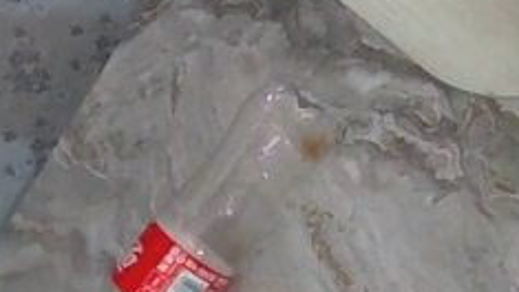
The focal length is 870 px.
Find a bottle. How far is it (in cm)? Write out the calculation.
Position in the image: (182, 259)
Edges: (151, 223), (229, 285)
Span in pixels = √((229 − 151)² + (285 − 223)²) = 100 px
Actual span ≈ 6.1 cm
Depth = focal length × actual span / span in pixels = 870 × 6.1 / 100 = 53.1 cm
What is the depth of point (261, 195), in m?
0.55
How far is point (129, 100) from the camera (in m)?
0.73
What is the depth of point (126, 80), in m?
0.74
